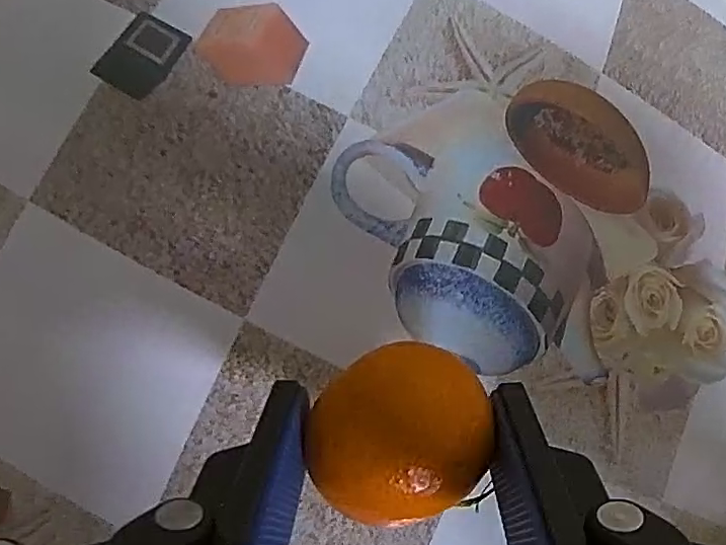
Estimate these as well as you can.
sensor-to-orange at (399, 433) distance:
4 inches
